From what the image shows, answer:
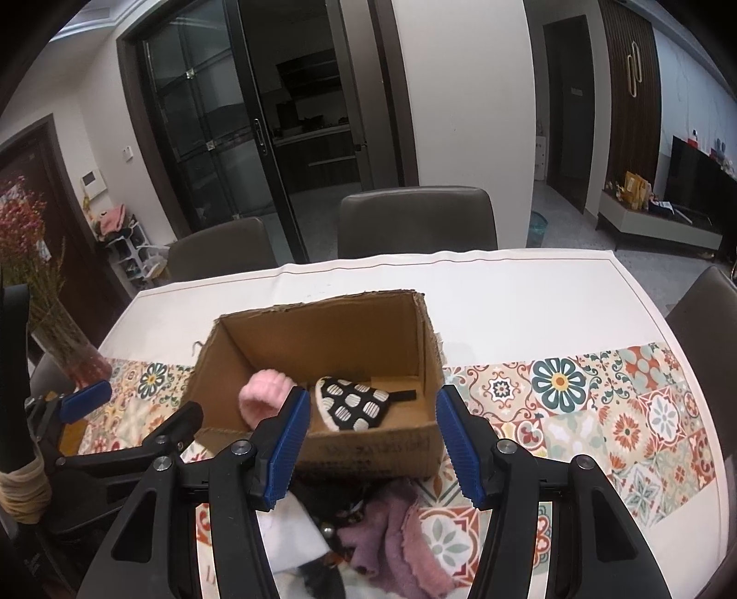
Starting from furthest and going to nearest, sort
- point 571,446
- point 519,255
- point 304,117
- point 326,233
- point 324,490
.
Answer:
1. point 304,117
2. point 326,233
3. point 519,255
4. point 571,446
5. point 324,490

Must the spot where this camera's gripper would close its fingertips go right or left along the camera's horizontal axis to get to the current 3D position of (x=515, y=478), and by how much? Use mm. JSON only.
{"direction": "right", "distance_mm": 39}

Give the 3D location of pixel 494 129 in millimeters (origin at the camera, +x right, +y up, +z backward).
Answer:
(562, 865, -1007)

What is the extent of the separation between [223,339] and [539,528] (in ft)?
1.39

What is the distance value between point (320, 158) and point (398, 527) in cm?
349.5

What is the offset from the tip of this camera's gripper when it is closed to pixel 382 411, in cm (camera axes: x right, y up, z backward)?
(1.0, -7.3, -19.1)

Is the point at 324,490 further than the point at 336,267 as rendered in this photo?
No

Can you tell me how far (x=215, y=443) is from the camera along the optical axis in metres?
0.21

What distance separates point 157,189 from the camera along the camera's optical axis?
127.9 cm

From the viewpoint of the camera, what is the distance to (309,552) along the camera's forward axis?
0.19 m

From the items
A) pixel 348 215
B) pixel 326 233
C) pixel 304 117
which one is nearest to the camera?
pixel 348 215

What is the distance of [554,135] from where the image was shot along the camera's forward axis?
231.7 cm

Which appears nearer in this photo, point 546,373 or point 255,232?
point 546,373

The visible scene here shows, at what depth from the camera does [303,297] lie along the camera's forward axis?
0.56 m

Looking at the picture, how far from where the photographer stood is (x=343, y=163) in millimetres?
2986

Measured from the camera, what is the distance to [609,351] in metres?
0.34

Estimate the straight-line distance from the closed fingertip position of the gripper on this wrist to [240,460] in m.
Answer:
0.07

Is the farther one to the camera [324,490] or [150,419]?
[150,419]

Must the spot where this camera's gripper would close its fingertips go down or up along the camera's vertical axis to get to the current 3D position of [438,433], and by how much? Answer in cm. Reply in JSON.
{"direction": "down", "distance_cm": 4.3}

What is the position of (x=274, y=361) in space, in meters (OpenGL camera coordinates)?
(-0.127, -0.057, -0.349)

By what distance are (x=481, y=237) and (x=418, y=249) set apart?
0.15 meters

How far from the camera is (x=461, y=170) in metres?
1.19

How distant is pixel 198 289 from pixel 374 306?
0.61 metres

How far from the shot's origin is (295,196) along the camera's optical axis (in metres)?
3.34

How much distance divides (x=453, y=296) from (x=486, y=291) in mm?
63

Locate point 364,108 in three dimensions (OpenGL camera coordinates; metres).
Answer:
(-0.042, 1.089, -1.186)

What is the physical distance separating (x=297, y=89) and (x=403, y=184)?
2.72m
